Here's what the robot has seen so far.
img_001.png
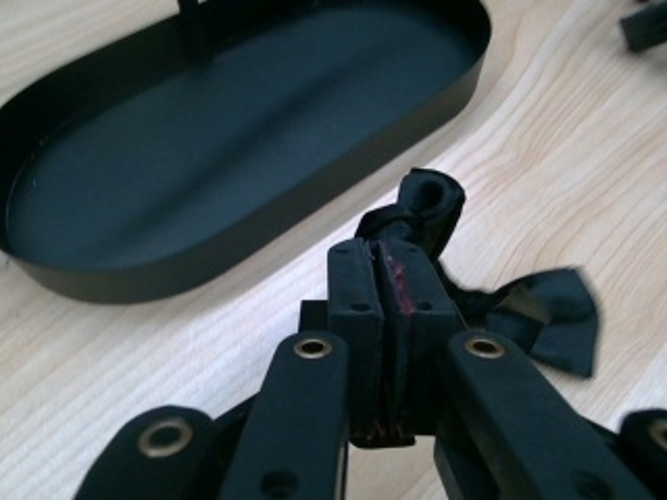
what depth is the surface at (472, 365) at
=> 6.8 centimeters
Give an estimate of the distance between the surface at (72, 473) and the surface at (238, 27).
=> 26.9 centimeters
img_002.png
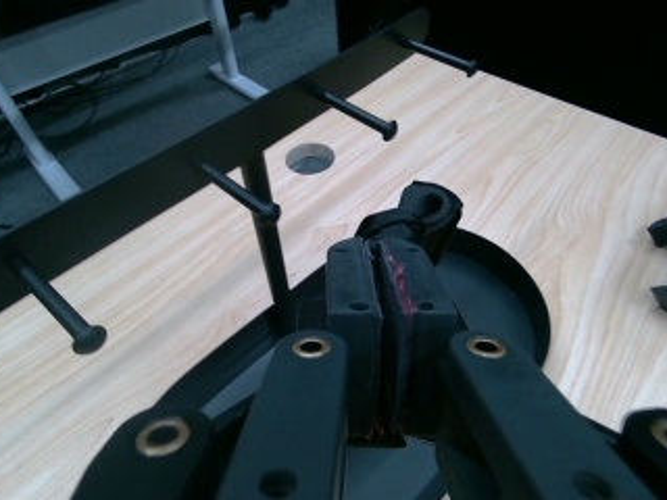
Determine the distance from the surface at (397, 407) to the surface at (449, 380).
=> 1.6 centimeters
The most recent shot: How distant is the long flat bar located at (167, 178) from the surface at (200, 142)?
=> 1.8 centimeters
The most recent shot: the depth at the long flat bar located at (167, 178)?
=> 15.8 centimeters
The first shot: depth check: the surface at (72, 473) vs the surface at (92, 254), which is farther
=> the surface at (92, 254)
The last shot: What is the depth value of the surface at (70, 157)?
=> 149.5 centimeters
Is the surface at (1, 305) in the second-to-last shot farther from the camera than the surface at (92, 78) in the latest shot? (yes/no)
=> no
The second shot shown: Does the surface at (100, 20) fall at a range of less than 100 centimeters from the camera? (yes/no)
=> no
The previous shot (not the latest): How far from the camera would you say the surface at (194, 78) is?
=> 28.2 centimeters
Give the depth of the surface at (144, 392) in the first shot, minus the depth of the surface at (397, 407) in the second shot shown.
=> 9.3 centimeters
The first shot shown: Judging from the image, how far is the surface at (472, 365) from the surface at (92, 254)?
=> 19.7 centimeters
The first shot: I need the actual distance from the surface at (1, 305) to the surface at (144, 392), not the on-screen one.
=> 8.5 centimeters
